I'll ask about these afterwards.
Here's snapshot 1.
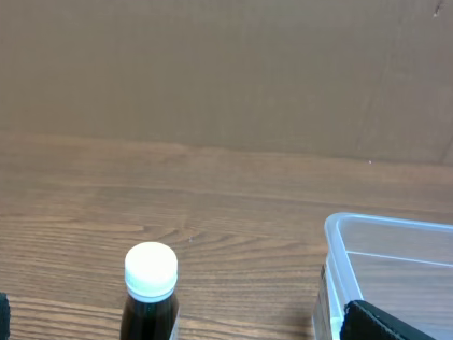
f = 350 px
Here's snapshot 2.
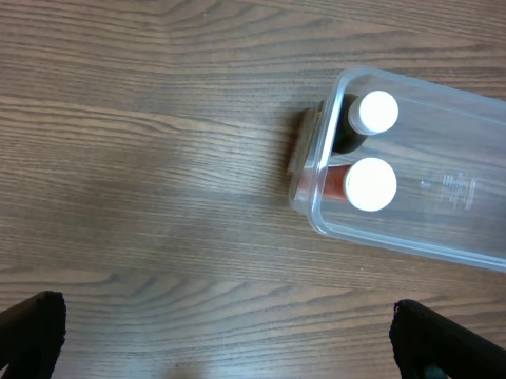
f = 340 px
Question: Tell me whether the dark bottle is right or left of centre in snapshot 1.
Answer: left

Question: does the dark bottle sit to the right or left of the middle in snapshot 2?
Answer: right

